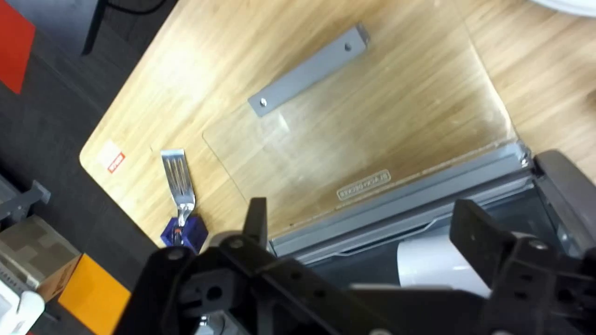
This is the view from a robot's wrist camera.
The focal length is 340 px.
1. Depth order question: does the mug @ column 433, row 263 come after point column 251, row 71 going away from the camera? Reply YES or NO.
NO
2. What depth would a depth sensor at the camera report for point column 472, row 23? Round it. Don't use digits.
thirty-two centimetres
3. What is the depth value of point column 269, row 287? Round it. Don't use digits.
nine centimetres
